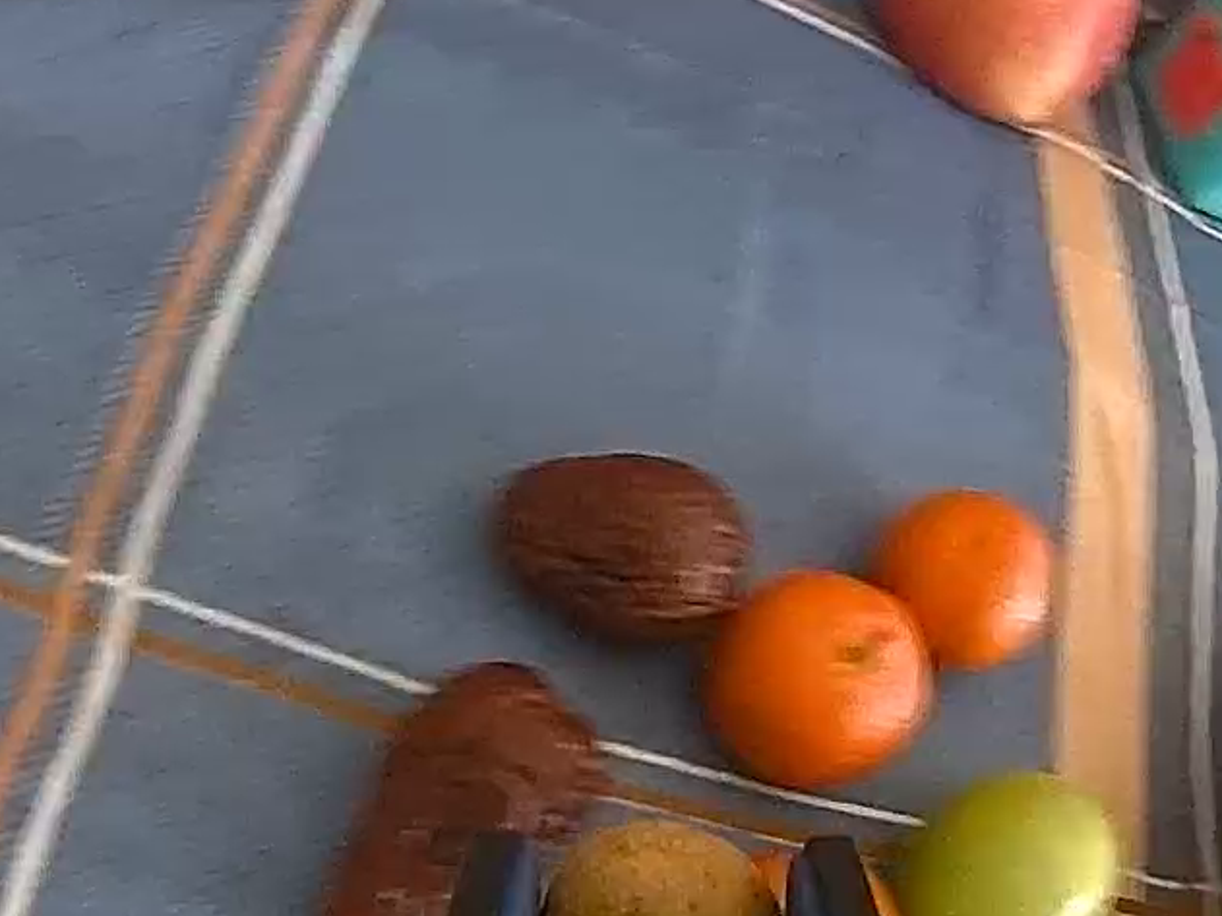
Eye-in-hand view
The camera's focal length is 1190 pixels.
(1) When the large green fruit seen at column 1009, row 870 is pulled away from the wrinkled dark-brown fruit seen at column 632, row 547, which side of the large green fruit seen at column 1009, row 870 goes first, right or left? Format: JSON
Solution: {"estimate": "right"}
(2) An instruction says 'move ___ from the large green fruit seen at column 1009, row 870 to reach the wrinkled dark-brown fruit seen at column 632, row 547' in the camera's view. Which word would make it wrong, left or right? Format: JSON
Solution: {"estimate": "right"}
